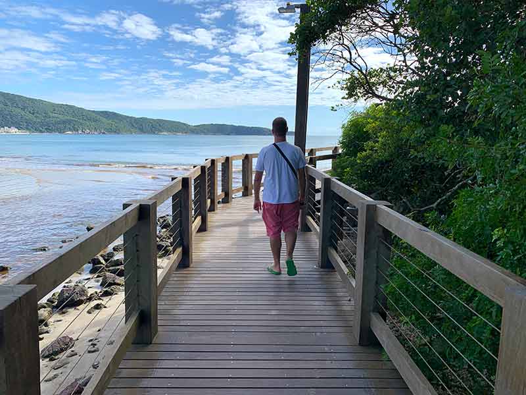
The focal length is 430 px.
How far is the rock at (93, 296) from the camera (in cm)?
727.7
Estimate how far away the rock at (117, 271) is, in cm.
900.8
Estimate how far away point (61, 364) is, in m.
5.043
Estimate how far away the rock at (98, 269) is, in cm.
924.2
